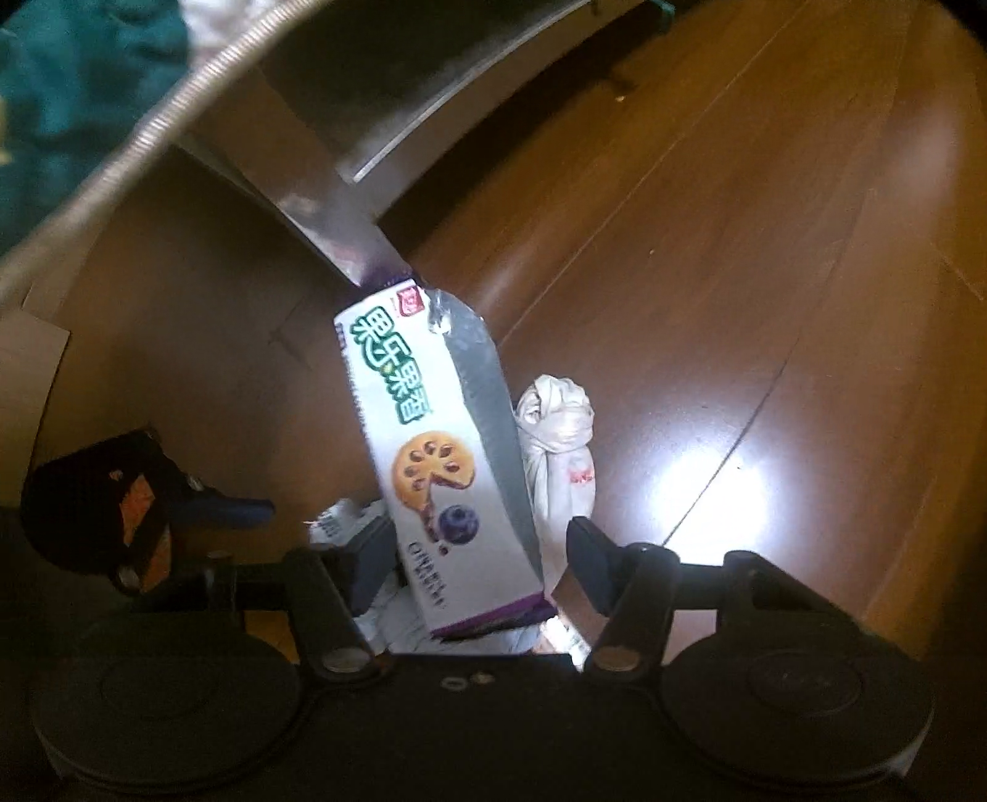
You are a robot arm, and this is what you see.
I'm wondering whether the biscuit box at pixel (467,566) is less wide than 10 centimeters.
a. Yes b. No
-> a. Yes
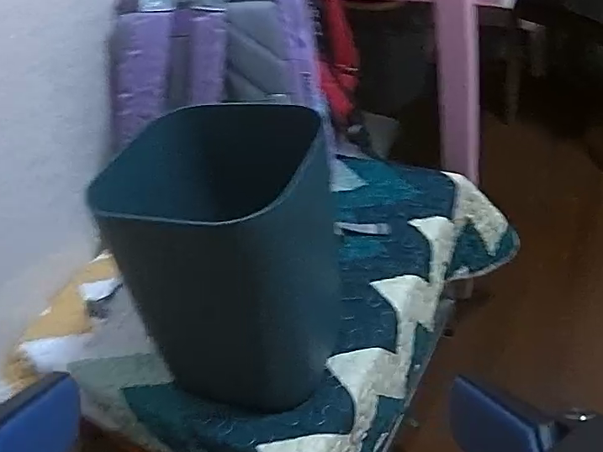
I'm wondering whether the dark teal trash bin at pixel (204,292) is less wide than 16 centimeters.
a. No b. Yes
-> a. No
